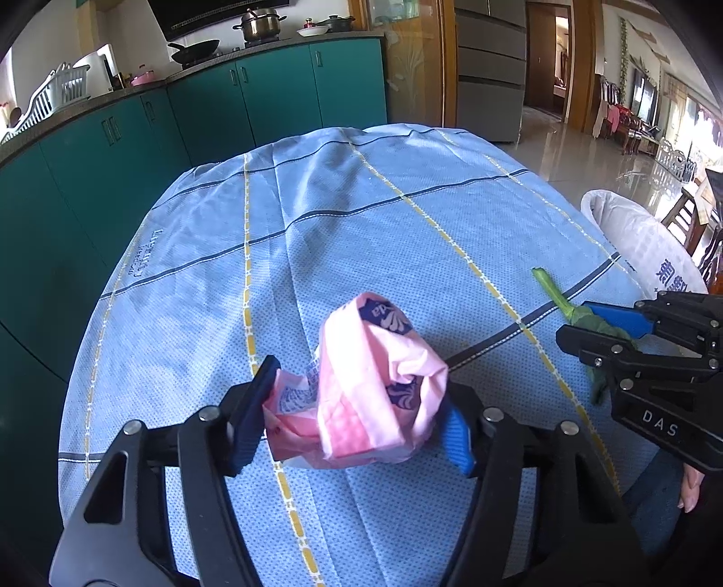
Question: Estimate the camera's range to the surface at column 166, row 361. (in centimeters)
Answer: About 15.4 cm.

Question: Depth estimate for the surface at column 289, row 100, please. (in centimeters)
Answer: About 129.7 cm.

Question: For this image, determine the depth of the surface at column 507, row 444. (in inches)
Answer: About 2.3 in.

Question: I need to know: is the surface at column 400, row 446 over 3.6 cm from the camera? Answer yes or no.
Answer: Yes.

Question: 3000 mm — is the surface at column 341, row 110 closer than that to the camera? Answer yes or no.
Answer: Yes.

